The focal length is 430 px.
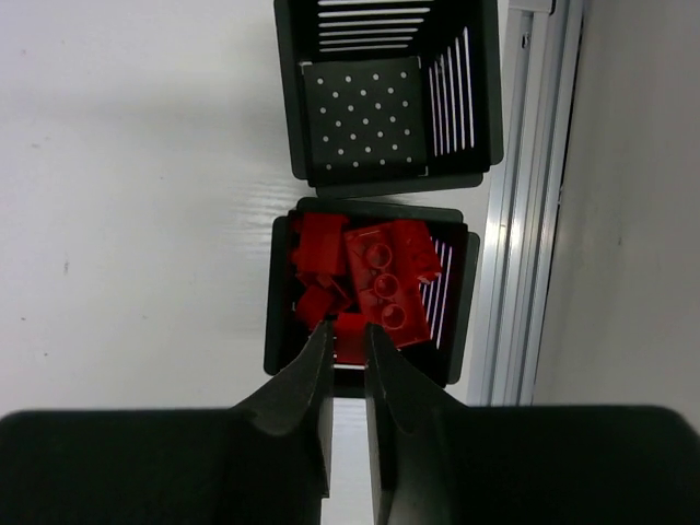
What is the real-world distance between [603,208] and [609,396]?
0.122m

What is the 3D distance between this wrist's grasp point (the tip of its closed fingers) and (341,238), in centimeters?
6.8

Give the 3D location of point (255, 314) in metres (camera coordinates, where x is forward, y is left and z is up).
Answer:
(0.287, 0.068, -0.031)

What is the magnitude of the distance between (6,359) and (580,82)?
1.419 ft

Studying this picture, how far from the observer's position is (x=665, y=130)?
0.766ft

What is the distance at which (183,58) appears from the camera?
0.254m

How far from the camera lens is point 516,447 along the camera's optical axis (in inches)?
1.26

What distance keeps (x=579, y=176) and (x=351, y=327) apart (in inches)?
9.55

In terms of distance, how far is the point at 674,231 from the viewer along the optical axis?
0.225m

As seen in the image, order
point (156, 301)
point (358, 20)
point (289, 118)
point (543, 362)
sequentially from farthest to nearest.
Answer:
point (543, 362)
point (156, 301)
point (358, 20)
point (289, 118)

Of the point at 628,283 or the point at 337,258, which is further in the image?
the point at 628,283

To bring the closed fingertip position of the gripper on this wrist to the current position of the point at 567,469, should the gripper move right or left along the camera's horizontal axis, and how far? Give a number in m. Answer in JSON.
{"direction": "right", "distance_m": 0.018}

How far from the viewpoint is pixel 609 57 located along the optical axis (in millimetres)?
279

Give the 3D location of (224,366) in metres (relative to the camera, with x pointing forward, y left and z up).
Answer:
(0.292, 0.090, -0.067)

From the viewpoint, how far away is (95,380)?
286 millimetres

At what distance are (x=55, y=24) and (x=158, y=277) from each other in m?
0.156

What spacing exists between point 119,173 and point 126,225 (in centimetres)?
3.2

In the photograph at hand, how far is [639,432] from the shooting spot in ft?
0.108

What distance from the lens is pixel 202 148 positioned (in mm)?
265

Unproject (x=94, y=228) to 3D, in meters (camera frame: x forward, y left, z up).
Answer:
(0.268, 0.165, 0.025)

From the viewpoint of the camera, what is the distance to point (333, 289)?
214 millimetres

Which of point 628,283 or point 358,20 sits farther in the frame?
point 628,283

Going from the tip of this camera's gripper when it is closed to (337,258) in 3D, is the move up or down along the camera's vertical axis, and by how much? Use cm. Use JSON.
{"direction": "up", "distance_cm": 2.6}

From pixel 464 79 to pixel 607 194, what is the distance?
0.148 m

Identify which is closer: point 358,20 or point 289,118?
point 289,118

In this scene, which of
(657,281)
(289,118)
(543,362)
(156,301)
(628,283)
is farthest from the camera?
(543,362)

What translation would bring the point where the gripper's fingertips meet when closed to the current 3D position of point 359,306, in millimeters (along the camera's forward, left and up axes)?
(67, -3, 2)
